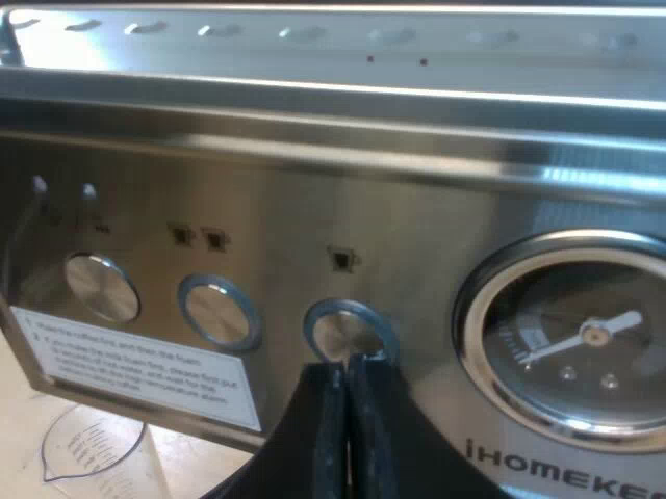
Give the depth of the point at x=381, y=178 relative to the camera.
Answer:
104 millimetres.
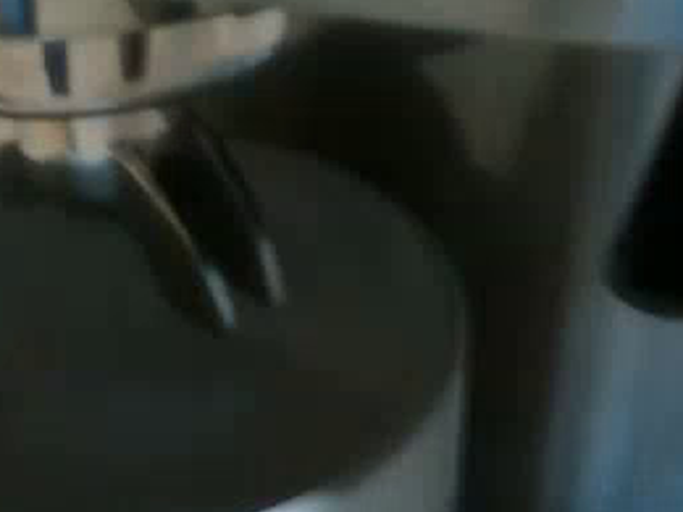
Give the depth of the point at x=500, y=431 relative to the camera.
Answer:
244 millimetres.
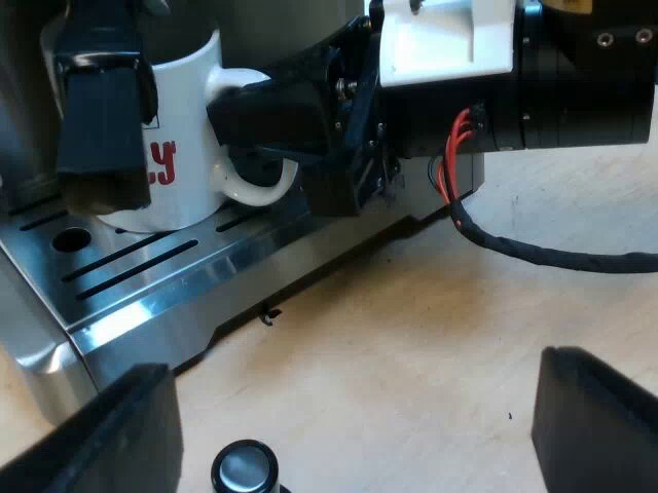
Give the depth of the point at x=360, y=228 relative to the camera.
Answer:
379 millimetres.
